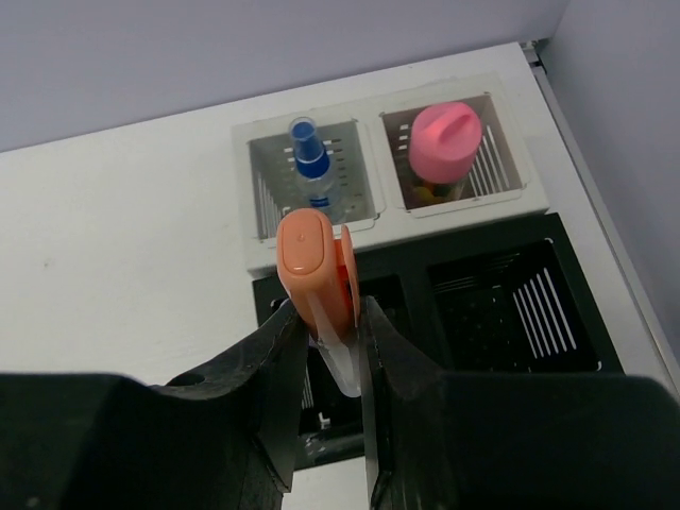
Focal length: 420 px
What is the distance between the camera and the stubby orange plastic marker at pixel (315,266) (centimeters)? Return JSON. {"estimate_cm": 9.8}
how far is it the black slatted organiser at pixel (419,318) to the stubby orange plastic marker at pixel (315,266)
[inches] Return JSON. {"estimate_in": 5.8}
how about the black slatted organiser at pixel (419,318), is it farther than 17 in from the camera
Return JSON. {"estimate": false}
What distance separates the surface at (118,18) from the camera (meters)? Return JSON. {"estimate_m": 0.348}
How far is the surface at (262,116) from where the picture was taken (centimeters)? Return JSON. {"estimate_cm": 44.8}
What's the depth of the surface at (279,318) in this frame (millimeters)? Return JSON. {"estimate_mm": 118}
